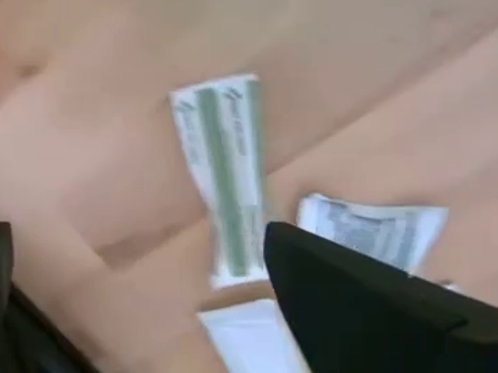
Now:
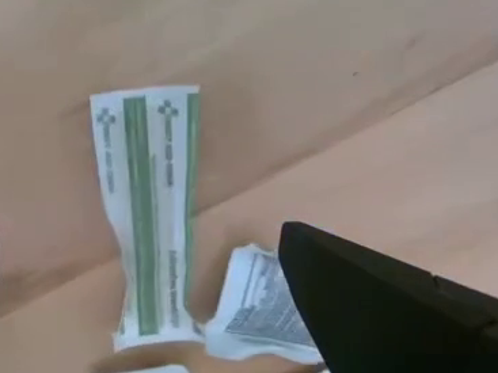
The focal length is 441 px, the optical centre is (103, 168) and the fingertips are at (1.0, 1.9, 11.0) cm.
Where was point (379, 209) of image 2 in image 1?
[430, 154]
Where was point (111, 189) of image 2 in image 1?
[195, 160]
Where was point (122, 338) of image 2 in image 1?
[219, 280]
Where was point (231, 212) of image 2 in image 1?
[297, 168]
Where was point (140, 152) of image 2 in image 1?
[214, 130]
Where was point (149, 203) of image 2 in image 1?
[227, 168]
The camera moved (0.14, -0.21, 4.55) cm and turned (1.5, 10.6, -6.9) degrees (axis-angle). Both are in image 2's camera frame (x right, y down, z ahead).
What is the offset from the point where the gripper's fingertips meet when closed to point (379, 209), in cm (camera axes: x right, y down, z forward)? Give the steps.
Same point in image 1: (430, 154)
Lens distortion: small
Without the rotation = (430, 154) rotated by (-1.5, -10.6, 6.9) degrees = (317, 197)
Shift in x = 317 − 379 = -62 px
Pixels from centre = 317 − 103 = 214 px
Depth = (focal length × move right − pixels from centre × move ahead) ÷ shift = (441 × 0.14 − 214 × 4.55) ÷ (-62) = (61.74 − 973.7) ÷ (-62) = -911.96 ÷ (-62) = 14.7 cm
Right of the camera = (x − centre x) × depth ÷ focal length = (379 − 103) × 14.7 ÷ 441 = 9.2 cm
Down from the camera = (y − centre y) × depth ÷ focal length = (209 − 168) × 14.7 ÷ 441 = 1.4 cm
Offset = (right, down, depth) − fingertips = (9.2, 1.4, 14.7) − (1.0, 1.9, 11.0) = (8.2, -0.5, 3.7) cm
Is that point where the fingertips would close? no
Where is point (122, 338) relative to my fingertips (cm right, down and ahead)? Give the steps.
Same point in image 1: (219, 280)
Lens distortion: small
Without the rotation = (219, 280) rotated by (-1.5, -10.6, 6.9) degrees = (121, 297)
Shift in y = 297 − 338 = -41 px
Pixels from centre = 297 − 168 = 129 px
Depth = (focal length × move down − pixels from centre × move ahead) ÷ shift = (441 × (-0.21) − 129 × 4.55) ÷ (-41) = (-92.61 − 586.95) ÷ (-41) = -679.56 ÷ (-41) = 16.6 cm
Right of the camera = (x − centre x) × depth ÷ focal length = (122 − 103) × 16.6 ÷ 441 = 0.7 cm
Down from the camera = (y − centre y) × depth ÷ focal length = (338 − 168) × 16.6 ÷ 441 = 6.4 cm
Offset = (right, down, depth) − fingertips = (0.7, 6.4, 16.6) − (1.0, 1.9, 11.0) = (-0.3, 4.5, 5.6) cm
Is that point where the fingertips would close? no
